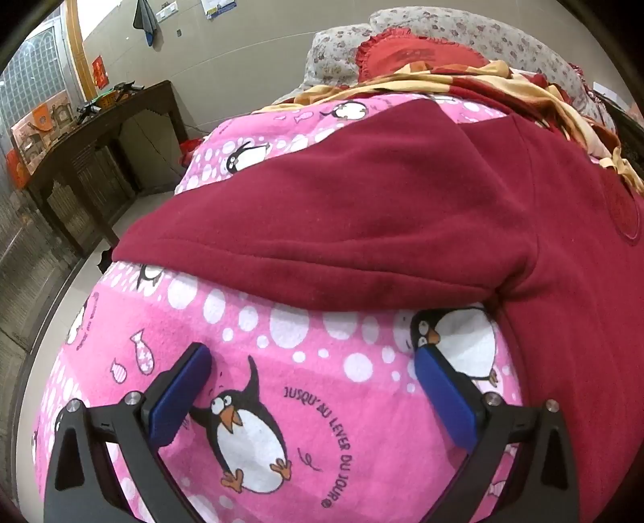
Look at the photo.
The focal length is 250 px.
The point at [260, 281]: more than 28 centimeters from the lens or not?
no
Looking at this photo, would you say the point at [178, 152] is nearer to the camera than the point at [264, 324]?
no
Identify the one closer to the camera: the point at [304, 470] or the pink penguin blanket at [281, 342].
the point at [304, 470]
